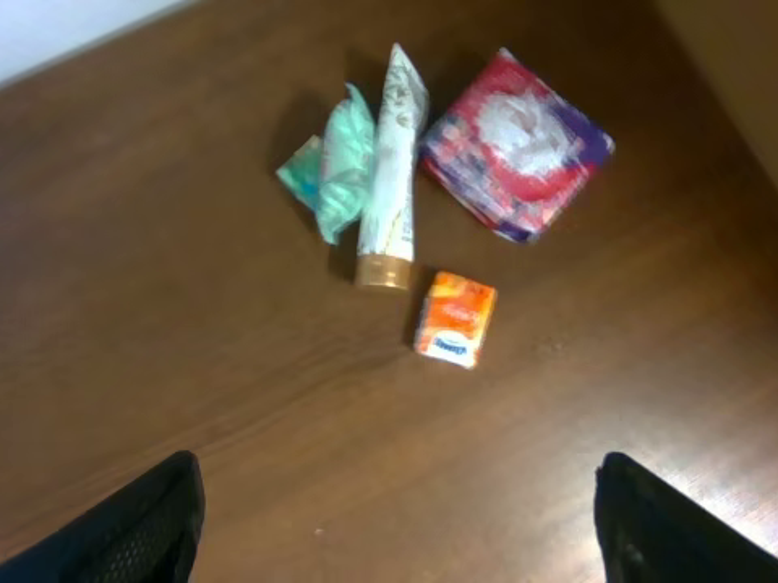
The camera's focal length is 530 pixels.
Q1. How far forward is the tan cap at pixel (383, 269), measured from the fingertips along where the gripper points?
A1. 349 mm ahead.

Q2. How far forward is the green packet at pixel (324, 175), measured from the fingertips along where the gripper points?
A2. 355 mm ahead.

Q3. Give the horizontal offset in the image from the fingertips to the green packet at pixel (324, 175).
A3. 56 mm left to line up with the green packet at pixel (324, 175).

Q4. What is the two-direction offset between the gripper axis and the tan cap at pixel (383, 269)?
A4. The in-plane displacement from the gripper axis to the tan cap at pixel (383, 269) amounts to 9 mm left and 102 mm down.

